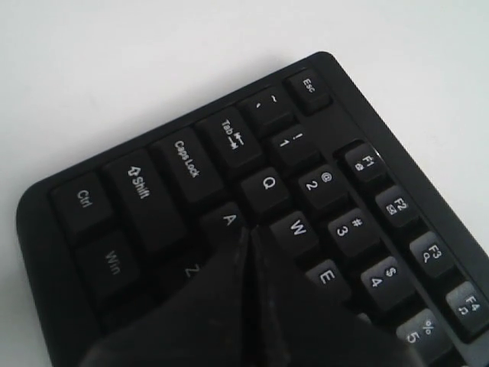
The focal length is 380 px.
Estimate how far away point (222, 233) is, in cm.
12.9
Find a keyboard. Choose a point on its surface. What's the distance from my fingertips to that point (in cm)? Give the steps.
Where the fingertips would meet: at (248, 274), depth ≈ 12.0 cm
Keyboard: at (291, 154), depth ≈ 14.1 cm
Forward = object depth - fingertip depth = 14.1 - 12.0 = 2.1 cm
Right of the fingertips ≈ 1.6 cm
Down from the fingertips ≈ -3.9 cm
Straight-line distance = √(forward² + right² + down²) = √(2.1² + 1.6² + (-3.9)²) = 4.7 cm
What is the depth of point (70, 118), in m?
0.163
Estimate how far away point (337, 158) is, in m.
0.145
